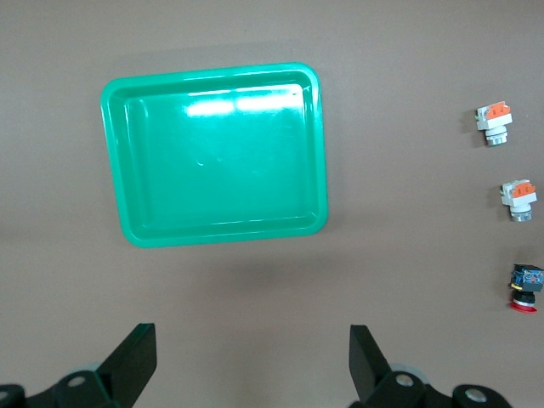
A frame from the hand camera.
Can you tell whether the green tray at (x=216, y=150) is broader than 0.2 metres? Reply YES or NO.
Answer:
YES
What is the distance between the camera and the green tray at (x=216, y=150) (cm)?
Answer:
That's 53.0 centimetres.
